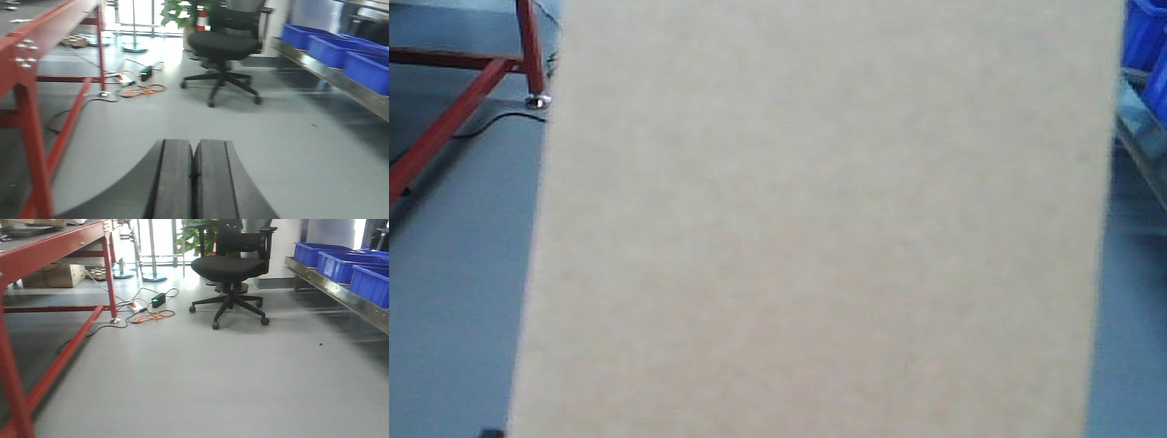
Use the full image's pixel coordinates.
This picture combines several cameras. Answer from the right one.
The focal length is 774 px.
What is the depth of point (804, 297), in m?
0.074
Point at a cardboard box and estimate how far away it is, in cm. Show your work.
Position in the image: (823, 306)
Endpoints: (531, 265), (1096, 319)
Apparent span = sqrt((1096 - 531)^2 + (319 - 265)^2) = 568 px
True span ≈ 5.5 cm
Depth = focal length * true span / apparent span = 774 * 5.5 / 568 = 7.5 cm
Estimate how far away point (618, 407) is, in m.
0.074
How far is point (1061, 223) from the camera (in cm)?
7.5
